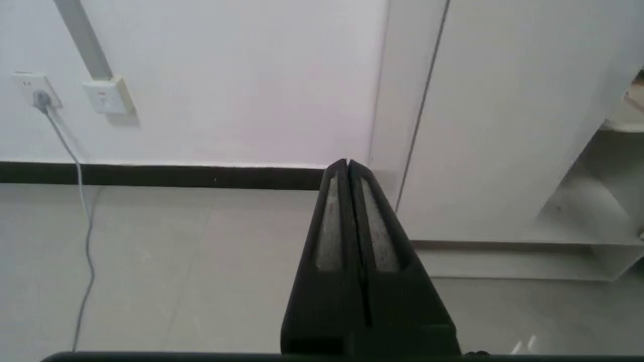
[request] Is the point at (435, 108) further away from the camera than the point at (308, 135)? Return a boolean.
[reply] False
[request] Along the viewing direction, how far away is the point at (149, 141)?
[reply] 789mm.
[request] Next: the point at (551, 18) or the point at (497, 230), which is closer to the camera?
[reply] The point at (551, 18).
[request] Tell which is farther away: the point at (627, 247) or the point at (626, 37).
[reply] The point at (627, 247).
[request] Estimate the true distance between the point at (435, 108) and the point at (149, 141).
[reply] 668mm.
